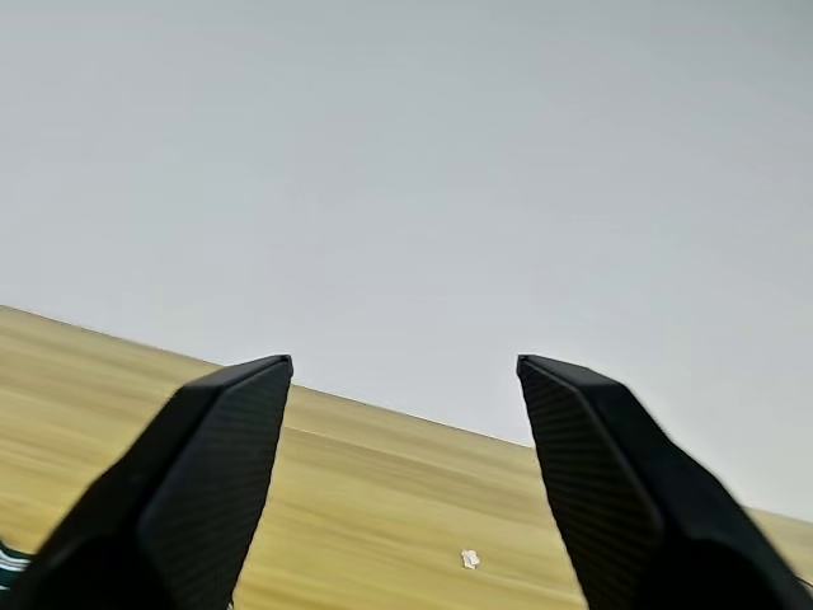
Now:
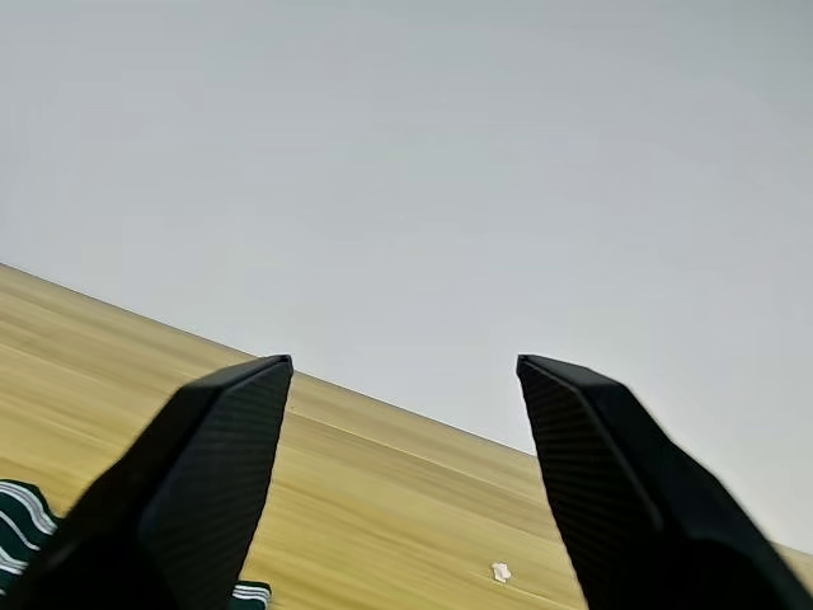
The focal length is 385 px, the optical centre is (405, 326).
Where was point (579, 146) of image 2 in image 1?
[531, 136]
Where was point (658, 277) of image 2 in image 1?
[615, 260]
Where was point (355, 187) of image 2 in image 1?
[313, 189]
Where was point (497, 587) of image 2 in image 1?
[466, 574]
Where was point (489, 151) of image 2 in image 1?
[444, 146]
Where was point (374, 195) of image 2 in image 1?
[332, 196]
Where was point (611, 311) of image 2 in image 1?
[573, 296]
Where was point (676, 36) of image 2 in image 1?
[616, 22]
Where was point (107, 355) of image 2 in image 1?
[67, 377]
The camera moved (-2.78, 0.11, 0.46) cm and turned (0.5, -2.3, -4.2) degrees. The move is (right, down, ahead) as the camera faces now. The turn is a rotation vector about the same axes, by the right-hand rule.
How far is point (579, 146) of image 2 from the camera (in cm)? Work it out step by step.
In image 1: (531, 136)
Lens distortion: small
Corrected for the turn = (531, 136) rotated by (-0.5, 2.3, 4.2) degrees = (561, 148)
Shift in x = 561 - 579 = -18 px
Pixels from centre = 561 - 405 = 156 px
Depth = (focal length * move right - pixels from centre * move ahead) / shift = (385 * (-2.78) - 156 * 0.46) / (-18) = (-1070.3 - 71.76) / (-18) = -1142.06 / (-18) = 63.4 cm
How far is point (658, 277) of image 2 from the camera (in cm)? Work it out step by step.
In image 1: (615, 260)
Lens distortion: small
Corrected for the turn = (615, 260) rotated by (-0.5, 2.3, 4.2) degrees = (640, 278)
Shift in x = 640 - 658 = -18 px
Pixels from centre = 640 - 405 = 235 px
Depth = (focal length * move right - pixels from centre * move ahead) / shift = (385 * (-2.78) - 235 * 0.46) / (-18) = (-1070.3 - 108.1) / (-18) = -1178.4 / (-18) = 65.5 cm
